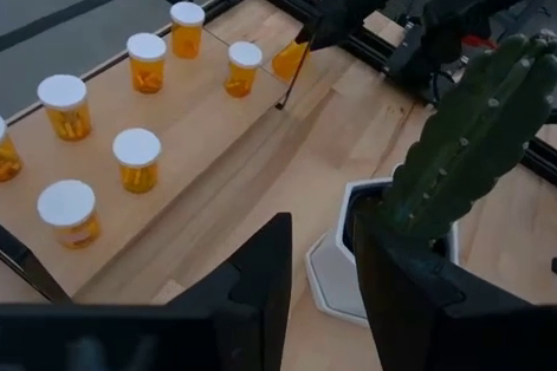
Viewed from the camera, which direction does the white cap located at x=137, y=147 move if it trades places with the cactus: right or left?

right

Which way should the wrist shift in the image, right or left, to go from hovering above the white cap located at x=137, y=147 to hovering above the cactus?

right

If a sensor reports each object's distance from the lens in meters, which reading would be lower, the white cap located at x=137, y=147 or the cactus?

the cactus

